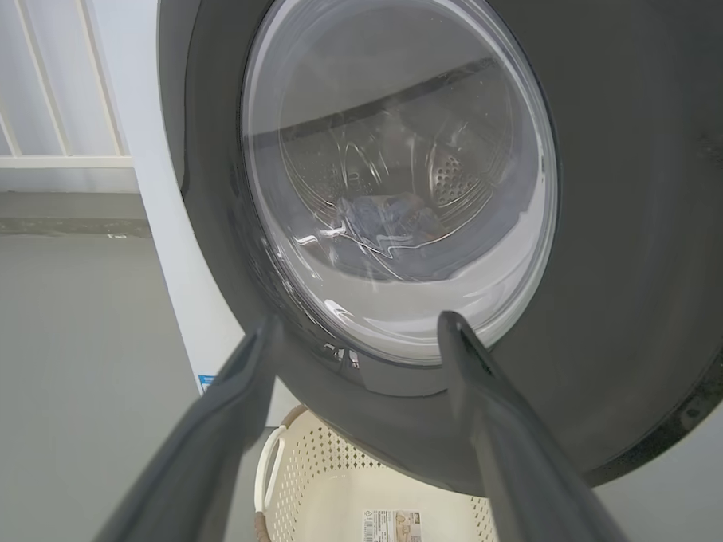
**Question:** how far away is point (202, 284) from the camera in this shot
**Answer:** Roughly 477 millimetres from the viewpoint.

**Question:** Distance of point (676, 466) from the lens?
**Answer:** That's 555 millimetres.

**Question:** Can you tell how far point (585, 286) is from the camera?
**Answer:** 199 millimetres from the camera.

